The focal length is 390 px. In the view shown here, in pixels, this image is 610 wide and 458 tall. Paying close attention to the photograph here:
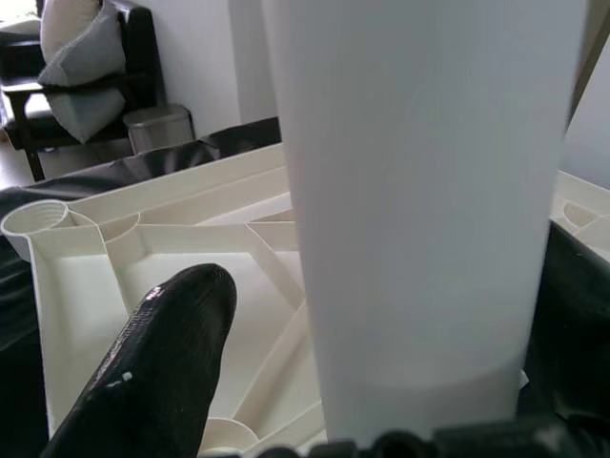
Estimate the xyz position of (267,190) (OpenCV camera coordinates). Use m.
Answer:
(-0.040, -0.035, 0.396)

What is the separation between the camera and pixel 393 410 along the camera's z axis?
2.73 inches

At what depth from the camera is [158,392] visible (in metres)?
0.063

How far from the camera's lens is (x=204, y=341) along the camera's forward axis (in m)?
0.078

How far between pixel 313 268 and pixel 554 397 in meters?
0.046

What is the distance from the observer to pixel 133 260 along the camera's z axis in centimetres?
28.6

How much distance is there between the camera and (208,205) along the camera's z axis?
35.0 cm

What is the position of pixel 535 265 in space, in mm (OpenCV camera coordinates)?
(37, 7, 62)

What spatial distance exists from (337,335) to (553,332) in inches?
1.43

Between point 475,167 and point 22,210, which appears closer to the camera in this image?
point 475,167

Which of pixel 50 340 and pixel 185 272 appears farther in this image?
pixel 50 340

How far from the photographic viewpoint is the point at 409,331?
6.1 cm

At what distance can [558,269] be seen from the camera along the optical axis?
6.6cm

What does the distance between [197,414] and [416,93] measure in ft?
0.218

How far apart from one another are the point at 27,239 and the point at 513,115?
12.35 inches

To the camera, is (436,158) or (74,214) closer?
(436,158)

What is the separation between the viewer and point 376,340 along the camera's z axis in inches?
2.52
